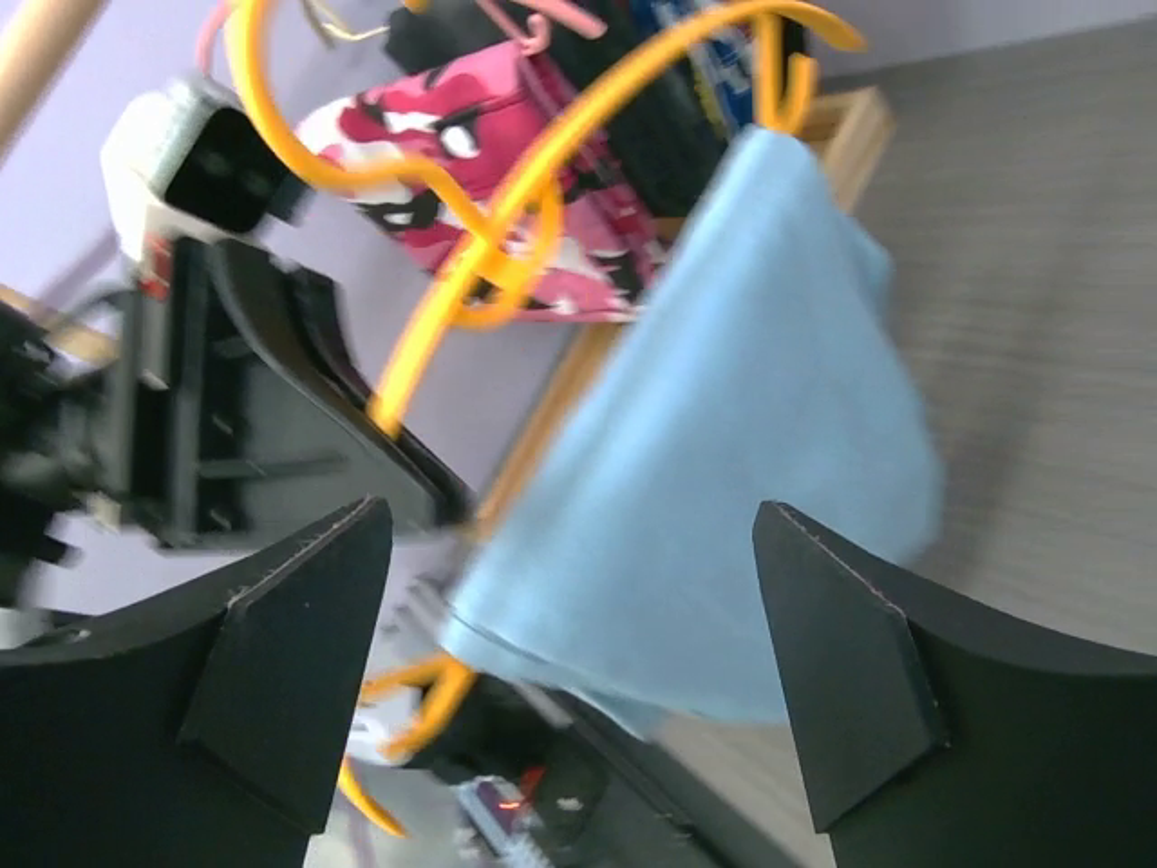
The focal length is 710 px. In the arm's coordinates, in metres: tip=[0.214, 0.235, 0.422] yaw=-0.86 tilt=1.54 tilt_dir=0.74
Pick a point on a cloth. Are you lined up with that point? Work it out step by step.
Cloth: pixel (756, 387)
Where the gripper would land if lowered vertically: (1056, 805)
Gap right in the image ≈ -0.008 m
Gap up in the image ≈ 0.128 m
Image right, in the arm's axes = (cos(yaw), sin(yaw)) = (cos(-0.86), sin(-0.86)) = (0.652, -0.758)
Image up, in the arm's axes = (-sin(yaw), cos(yaw)) = (0.758, 0.652)
Move = gap right × image right + gap up × image up = -0.008 × (0.652, -0.758) + 0.128 × (0.758, 0.652) = (0.092, 0.090) m
New position = tip + move = (0.214, 0.235) + (0.092, 0.090) = (0.306, 0.325) m
Length of the move = √(0.092² + 0.090²) = 0.129 m
Lined up (within 0.02 m)? 0.129 ≥ 0.02, so no
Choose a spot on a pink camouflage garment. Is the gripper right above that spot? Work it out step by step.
Pink camouflage garment: pixel (472, 113)
Where the gripper would land if lowered vertically: (1056, 805)
Gap right in the image ≈ -0.131 m
Gap up in the image ≈ 0.386 m
Image right, in the arm's axes = (cos(yaw), sin(yaw)) = (cos(-0.86), sin(-0.86)) = (0.652, -0.758)
Image up, in the arm's axes = (-sin(yaw), cos(yaw)) = (0.758, 0.652)
Move = gap right × image right + gap up × image up = -0.131 × (0.652, -0.758) + 0.386 × (0.758, 0.652) = (0.207, 0.351) m
New position = tip + move = (0.214, 0.235) + (0.207, 0.351) = (0.421, 0.586) m
Length of the move = √(0.207² + 0.351²) = 0.407 m
Lined up (within 0.02 m)? 0.407 ≥ 0.02, so no
